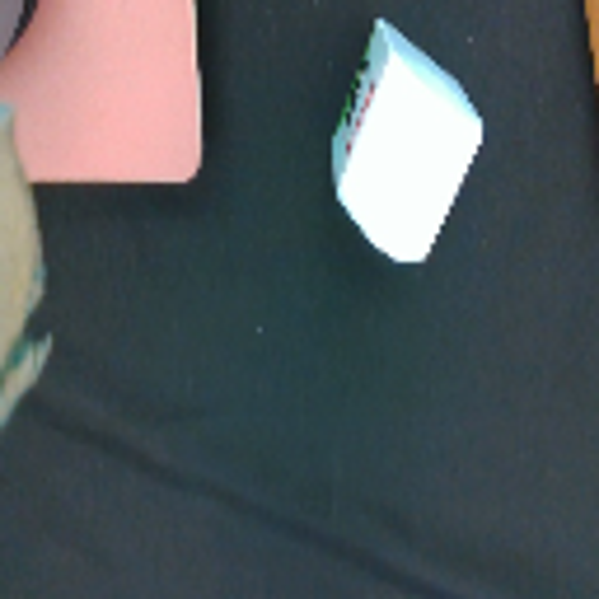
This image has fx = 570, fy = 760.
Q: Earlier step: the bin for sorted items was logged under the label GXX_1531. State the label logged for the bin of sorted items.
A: GXX_1531
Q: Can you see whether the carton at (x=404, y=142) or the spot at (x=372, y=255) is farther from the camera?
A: The spot at (x=372, y=255).
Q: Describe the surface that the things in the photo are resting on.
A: They are resting on a dark, slightly creased cloth.
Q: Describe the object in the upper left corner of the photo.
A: It is a flat pink item with a rounded corner, with something dark partly visible on top of it.
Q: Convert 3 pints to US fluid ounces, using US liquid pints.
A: 48 US fluid ounces
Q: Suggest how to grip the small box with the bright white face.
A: Close the gripper gently on two opposite sides of it, without squeezing hard enough to dent it.
